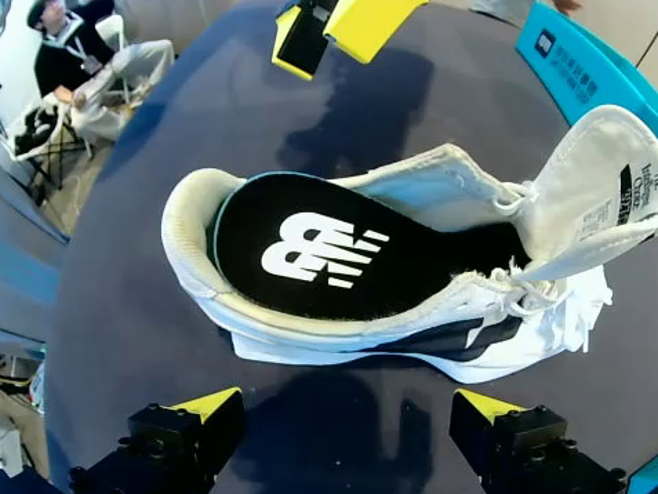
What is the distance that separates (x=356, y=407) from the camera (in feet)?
0.548

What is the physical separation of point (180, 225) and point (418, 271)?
11.3 centimetres

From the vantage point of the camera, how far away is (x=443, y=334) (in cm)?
12.0

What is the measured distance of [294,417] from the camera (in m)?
0.165

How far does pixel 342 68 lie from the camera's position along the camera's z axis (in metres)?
0.329

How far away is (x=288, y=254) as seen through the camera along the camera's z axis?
11.9cm

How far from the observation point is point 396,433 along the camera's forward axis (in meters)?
0.158

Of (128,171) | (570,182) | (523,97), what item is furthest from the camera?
(523,97)

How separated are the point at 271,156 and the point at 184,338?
0.569 feet

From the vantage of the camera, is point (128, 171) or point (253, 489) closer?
point (253, 489)

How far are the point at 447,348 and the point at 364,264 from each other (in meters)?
0.058

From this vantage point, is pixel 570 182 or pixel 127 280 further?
pixel 127 280

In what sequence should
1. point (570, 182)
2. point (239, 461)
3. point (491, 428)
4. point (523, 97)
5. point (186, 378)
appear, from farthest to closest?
point (523, 97), point (186, 378), point (239, 461), point (570, 182), point (491, 428)

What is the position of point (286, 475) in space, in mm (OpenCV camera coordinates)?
(-32, 148, 147)

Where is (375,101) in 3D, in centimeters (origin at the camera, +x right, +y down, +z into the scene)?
(4.9, -16.5, 29.5)

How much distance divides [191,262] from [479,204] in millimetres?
126

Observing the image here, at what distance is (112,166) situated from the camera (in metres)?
0.274

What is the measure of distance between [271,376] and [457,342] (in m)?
0.121

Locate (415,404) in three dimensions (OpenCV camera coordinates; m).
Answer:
(0.057, 0.104, 0.166)

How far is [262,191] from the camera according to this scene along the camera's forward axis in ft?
0.371

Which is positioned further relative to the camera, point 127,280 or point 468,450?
point 127,280

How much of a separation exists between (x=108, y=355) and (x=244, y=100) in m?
0.299

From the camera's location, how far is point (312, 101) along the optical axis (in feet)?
0.967
